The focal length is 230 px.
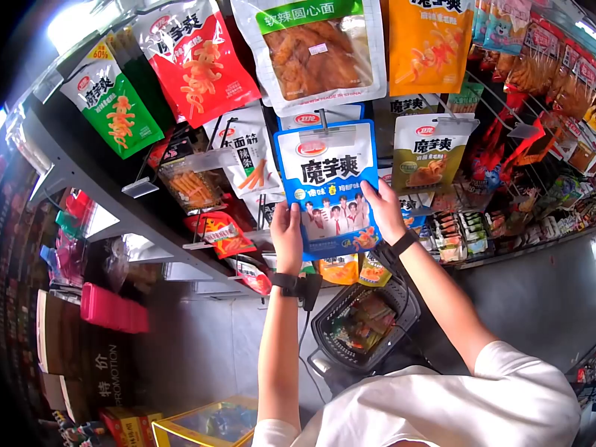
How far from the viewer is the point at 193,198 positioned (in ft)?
1.919

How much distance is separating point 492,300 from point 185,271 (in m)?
2.070

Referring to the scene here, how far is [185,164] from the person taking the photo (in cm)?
50.0

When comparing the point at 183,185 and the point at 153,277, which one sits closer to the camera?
the point at 183,185

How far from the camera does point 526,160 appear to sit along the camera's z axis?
0.526m

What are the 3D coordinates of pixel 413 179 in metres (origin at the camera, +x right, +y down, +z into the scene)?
(0.263, -0.105, 0.477)

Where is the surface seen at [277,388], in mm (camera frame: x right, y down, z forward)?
(-41, 247, 281)

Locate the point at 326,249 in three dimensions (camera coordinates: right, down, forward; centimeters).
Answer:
(5.7, 5.3, 45.8)

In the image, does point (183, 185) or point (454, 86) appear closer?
point (454, 86)

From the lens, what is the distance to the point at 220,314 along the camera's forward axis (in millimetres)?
1622

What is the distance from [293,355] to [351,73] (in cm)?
44.9

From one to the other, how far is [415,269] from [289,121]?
0.373 metres

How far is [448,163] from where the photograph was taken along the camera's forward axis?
1.394 ft

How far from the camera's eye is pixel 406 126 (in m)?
0.356

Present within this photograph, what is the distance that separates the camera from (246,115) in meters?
0.434

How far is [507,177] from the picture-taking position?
1.660ft

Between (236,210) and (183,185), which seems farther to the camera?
(236,210)

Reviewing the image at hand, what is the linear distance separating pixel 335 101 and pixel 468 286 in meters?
1.608

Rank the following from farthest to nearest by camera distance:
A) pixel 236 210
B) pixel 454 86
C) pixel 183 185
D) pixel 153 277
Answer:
pixel 153 277, pixel 236 210, pixel 183 185, pixel 454 86

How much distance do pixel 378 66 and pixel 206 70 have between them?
0.262 meters

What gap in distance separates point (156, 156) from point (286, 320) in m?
0.480

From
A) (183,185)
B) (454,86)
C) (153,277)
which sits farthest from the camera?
(153,277)

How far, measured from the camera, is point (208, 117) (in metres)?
0.360
